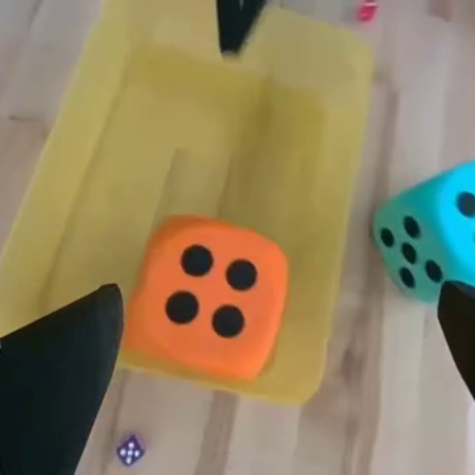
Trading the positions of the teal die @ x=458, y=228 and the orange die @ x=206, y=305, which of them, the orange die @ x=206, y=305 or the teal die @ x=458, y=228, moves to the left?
the teal die
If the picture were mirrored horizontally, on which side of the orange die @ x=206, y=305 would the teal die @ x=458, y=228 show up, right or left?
left
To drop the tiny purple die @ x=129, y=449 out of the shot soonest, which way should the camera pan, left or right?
right
